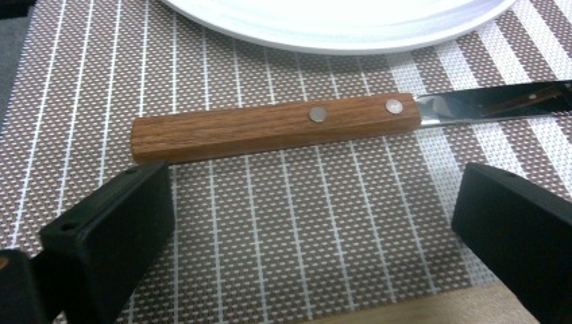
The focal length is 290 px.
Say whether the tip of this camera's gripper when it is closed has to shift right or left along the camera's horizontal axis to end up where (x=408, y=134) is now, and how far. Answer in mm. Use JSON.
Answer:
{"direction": "right", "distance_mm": 36}

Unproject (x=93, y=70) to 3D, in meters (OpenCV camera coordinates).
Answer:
(-0.080, -0.038, 0.121)

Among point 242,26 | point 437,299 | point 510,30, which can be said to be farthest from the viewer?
point 510,30

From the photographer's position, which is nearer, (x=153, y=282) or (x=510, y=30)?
(x=153, y=282)

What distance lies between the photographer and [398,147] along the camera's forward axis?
107 millimetres

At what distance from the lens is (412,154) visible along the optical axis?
10.6 cm

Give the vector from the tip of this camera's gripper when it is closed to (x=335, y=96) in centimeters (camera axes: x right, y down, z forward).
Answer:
(1.0, -3.4, 0.3)

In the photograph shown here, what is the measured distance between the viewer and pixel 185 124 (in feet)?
0.32

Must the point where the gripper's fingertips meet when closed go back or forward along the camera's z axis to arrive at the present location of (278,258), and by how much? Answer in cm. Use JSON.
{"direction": "back", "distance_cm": 2.2}

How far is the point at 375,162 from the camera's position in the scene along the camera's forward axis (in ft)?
0.34

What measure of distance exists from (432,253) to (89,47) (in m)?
0.16

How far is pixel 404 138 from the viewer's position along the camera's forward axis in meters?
0.11

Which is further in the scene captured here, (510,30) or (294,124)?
(510,30)

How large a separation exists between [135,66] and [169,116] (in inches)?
1.64

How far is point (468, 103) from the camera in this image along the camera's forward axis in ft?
0.36

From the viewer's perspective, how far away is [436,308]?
0.09 metres

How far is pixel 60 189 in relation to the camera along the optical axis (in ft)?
0.33

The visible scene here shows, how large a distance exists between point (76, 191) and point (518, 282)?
0.432 ft

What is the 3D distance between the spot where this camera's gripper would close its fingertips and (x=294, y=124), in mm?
26

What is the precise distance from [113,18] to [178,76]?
0.159 feet

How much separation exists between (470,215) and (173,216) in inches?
3.46

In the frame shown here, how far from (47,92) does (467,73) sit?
172mm

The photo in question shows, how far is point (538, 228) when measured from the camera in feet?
0.20

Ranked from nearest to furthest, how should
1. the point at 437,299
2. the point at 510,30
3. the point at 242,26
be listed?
the point at 437,299 < the point at 242,26 < the point at 510,30

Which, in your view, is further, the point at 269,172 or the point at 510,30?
the point at 510,30

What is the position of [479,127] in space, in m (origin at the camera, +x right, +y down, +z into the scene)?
(0.074, -0.013, 0.111)

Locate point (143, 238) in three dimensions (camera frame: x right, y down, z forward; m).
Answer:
(-0.035, 0.019, 0.072)
